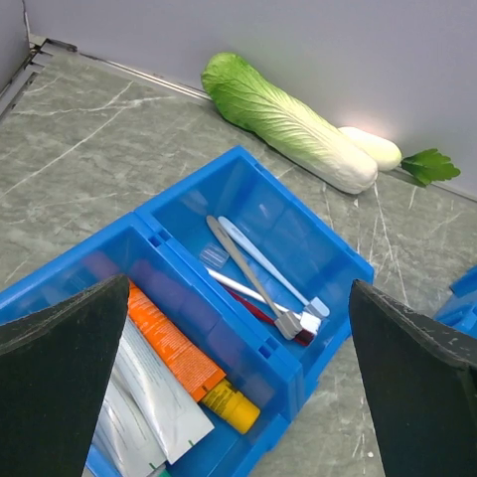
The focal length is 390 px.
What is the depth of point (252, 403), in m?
0.38
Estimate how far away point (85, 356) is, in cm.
11.3
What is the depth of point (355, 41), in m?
0.55
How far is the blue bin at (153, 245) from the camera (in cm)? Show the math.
True span ~ 24.2 cm
Edge pixels: (97, 232), (295, 415)
Span in pixels = sqrt((295 - 97)**2 + (415 - 232)**2) = 270 px
Depth = focal length * true span / span in pixels = 390 * 24.2 / 270 = 35.0 cm
